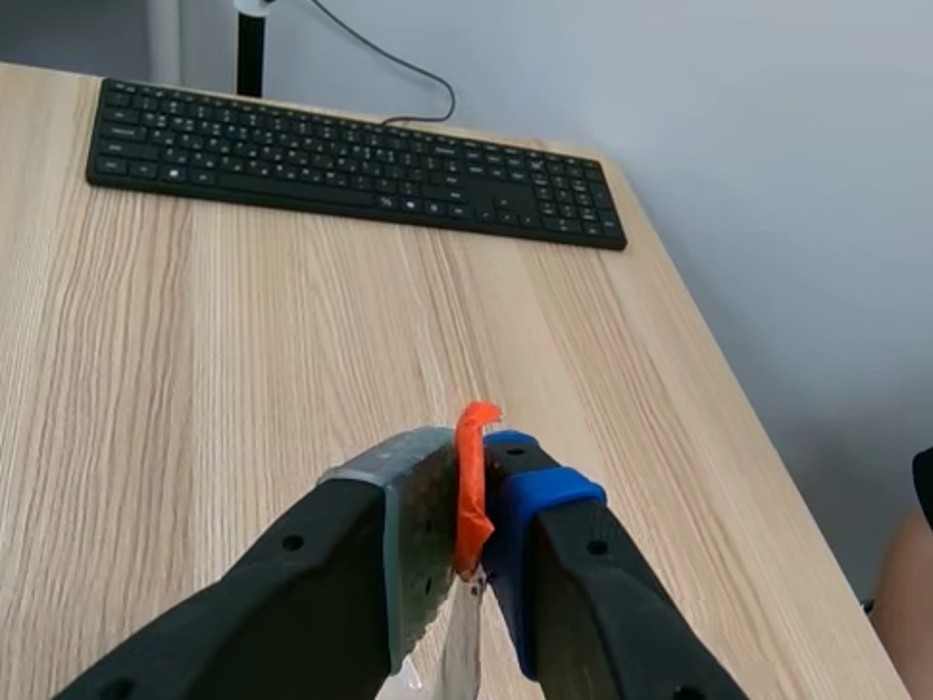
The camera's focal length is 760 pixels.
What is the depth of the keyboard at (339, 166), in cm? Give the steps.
True span ≈ 41.6 cm
Opposite edges: (94, 131), (615, 207)
Apparent span = sqrt((615 - 94)^2 + (207 - 131)^2) = 527 px
Distance from the camera = focal length * true span / apparent span = 760 * 41.6 / 527 = 60.0 cm
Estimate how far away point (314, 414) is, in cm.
45.5
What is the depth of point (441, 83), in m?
0.79
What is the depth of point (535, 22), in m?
0.72
